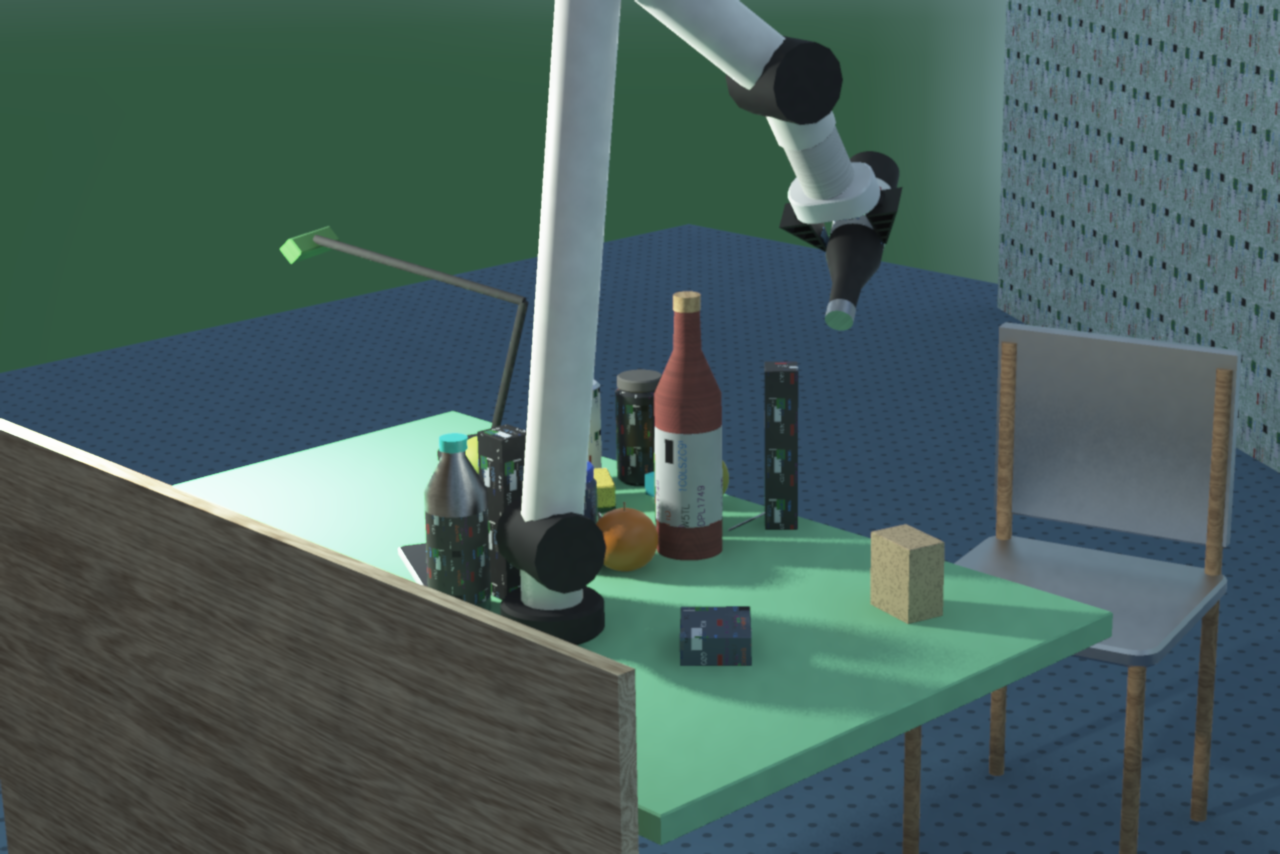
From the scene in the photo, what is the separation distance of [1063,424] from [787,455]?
1.418 m

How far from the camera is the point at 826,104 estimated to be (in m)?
2.299

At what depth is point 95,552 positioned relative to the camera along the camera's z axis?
2512 mm

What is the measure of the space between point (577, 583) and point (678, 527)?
26.6cm

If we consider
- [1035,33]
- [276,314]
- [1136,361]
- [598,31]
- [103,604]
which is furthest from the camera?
[276,314]

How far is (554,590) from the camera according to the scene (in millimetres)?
2338

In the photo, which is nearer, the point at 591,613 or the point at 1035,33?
the point at 591,613

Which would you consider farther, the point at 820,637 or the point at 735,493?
the point at 735,493

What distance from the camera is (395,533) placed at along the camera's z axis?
2.704 meters

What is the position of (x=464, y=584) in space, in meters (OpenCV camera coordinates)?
(-0.186, 0.167, 2.425)

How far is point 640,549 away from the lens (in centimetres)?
253.6

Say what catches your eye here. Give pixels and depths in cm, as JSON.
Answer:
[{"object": "bottle", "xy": [457, 526], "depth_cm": 240.5}]

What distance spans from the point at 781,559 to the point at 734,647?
0.316 metres

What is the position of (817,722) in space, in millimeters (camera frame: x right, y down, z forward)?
(168, 280, 2168)

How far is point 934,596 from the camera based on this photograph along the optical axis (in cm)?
241.0

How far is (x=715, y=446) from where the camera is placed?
257.4 centimetres

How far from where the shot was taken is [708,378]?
2558 millimetres

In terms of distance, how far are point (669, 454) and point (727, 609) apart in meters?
0.264
